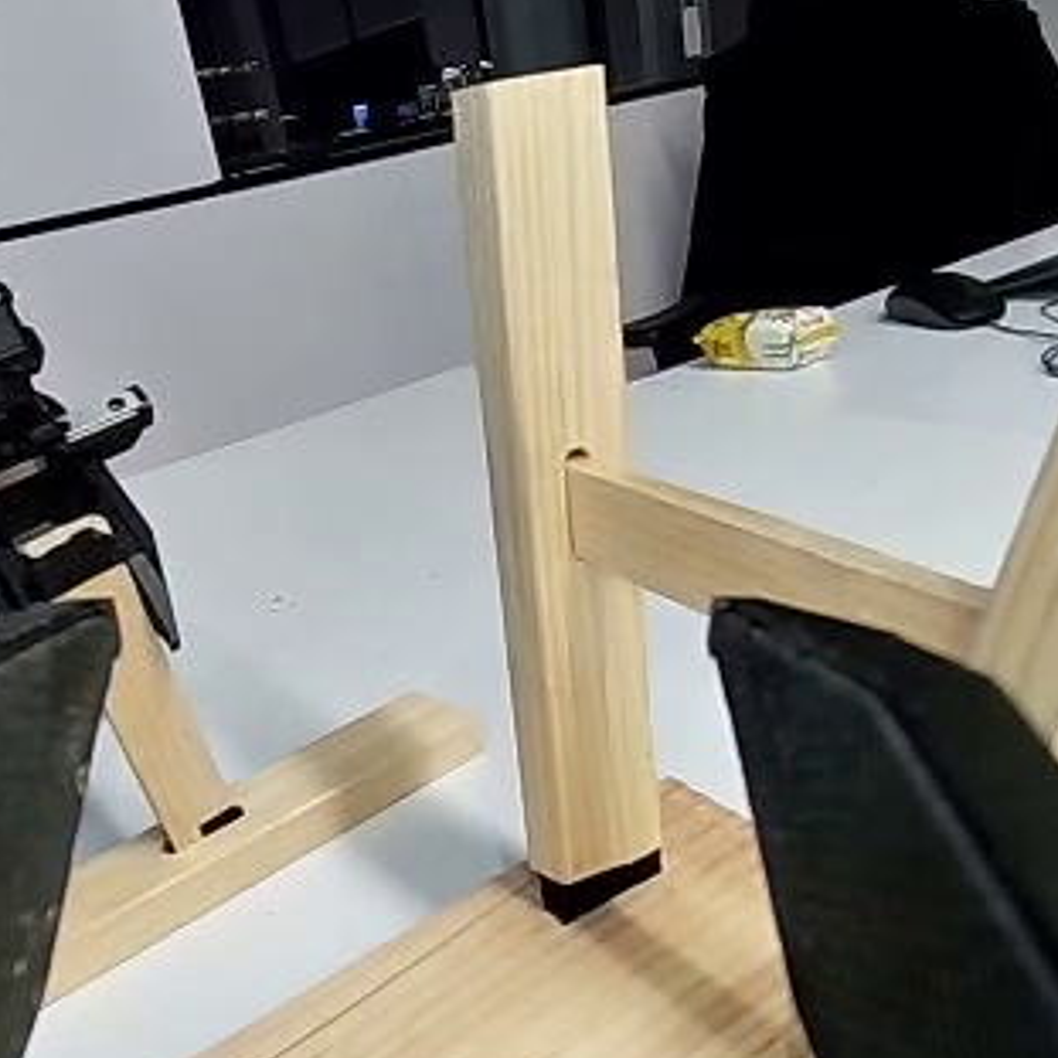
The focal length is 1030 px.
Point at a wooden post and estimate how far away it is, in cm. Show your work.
Pixel: (532, 130)
Opposite edges: (528, 80), (590, 907)
Size in the image = √((590 − 528)² + (907 − 80)²) = 829 px
True size ≈ 21.5 cm
Distance = focal length × true size / size in the image = 1030 × 21.5 / 829 = 26.7 cm
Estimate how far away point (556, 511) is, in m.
0.27
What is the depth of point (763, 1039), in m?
0.23
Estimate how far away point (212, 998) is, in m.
0.31
